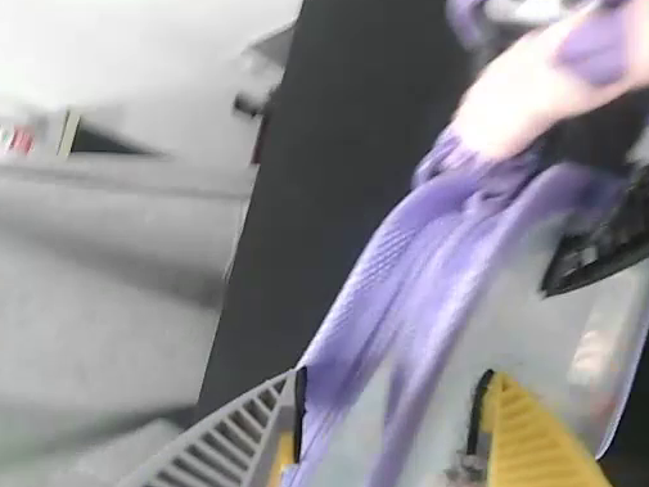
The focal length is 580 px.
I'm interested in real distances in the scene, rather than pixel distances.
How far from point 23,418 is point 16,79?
1408 mm

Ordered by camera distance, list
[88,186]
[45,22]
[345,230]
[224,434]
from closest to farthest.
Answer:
[224,434] < [345,230] < [88,186] < [45,22]

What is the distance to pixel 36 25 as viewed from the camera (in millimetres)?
1659

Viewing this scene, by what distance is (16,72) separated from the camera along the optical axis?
172.7 centimetres

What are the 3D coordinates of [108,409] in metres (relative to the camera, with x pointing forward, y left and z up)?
(0.690, 0.255, -0.196)

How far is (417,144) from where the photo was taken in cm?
46.7

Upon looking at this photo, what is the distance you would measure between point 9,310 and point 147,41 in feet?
4.320

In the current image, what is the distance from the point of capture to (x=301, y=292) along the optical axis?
1.792 feet

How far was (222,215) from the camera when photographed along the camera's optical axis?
794 millimetres

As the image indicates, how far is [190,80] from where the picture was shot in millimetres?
1856

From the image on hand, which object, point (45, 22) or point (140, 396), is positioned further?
point (45, 22)

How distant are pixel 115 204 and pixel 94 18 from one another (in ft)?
3.896

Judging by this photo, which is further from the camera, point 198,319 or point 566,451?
point 198,319

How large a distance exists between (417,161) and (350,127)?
0.110 metres

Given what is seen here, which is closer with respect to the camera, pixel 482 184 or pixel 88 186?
pixel 482 184

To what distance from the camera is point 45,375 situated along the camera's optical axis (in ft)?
2.147

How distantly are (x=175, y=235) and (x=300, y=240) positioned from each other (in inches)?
10.03

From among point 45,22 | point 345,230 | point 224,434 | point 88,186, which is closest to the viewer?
point 224,434

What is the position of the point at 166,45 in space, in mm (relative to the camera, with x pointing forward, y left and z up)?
(1776, 472, 590)

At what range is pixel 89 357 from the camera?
67.6 centimetres

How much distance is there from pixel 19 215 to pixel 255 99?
54.05 inches

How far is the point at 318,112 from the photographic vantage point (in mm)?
604

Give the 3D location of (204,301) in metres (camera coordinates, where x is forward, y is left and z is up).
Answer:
(0.732, 0.150, -0.073)
